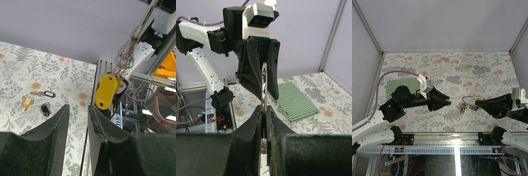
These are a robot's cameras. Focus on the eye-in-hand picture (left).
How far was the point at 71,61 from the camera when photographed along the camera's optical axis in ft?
2.490

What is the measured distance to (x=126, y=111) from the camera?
23.84 inches

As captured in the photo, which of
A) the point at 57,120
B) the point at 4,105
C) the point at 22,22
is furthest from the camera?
the point at 22,22

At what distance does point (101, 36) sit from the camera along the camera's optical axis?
2.386ft

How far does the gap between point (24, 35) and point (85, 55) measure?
0.353 metres

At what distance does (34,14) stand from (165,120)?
30.81 inches

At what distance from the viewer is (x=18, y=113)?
0.493 m

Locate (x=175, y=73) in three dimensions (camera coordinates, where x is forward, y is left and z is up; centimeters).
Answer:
(82.0, -49.1, 8.1)

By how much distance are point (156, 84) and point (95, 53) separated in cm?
37.3

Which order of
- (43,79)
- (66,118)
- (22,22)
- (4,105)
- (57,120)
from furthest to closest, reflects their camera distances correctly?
(22,22)
(43,79)
(4,105)
(66,118)
(57,120)

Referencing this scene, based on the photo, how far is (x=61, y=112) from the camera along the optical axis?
4.47 inches

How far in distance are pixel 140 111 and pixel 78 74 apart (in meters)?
0.333

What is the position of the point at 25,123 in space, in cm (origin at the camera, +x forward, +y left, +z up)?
(47.5, 21.3, -12.1)

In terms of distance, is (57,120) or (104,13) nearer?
(57,120)

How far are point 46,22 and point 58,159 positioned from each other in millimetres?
751

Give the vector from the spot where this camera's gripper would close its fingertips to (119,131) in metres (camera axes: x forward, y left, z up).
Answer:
(-0.069, -0.029, -0.003)

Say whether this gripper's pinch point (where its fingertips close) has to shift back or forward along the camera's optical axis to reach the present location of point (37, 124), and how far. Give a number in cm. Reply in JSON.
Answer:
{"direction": "forward", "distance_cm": 33.4}

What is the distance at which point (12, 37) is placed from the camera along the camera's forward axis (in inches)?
30.77

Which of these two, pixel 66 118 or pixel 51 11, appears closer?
pixel 66 118

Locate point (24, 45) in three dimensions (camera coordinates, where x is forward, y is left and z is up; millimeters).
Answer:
(807, 371, 247)

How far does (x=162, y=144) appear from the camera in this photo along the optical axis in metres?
0.032

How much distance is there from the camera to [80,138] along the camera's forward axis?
1.586 ft

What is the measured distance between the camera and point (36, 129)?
0.261 ft

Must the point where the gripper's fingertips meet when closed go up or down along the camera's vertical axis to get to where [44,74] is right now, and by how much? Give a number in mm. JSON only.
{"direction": "up", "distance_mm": 82}

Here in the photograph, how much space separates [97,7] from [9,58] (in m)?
0.474

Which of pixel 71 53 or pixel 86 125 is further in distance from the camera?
pixel 71 53

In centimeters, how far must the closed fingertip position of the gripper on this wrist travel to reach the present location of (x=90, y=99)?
46.5
